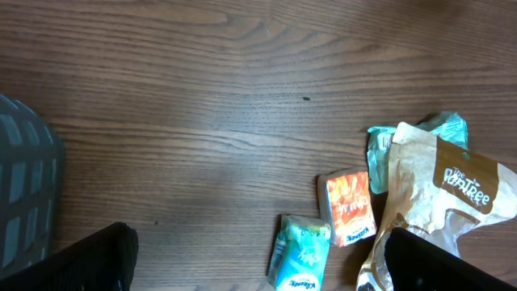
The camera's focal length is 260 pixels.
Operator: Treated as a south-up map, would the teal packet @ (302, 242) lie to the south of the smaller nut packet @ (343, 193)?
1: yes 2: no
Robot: 2
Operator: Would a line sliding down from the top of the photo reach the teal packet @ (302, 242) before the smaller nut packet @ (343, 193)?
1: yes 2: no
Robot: 2
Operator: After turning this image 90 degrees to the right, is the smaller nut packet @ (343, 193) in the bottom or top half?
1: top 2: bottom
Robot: 2
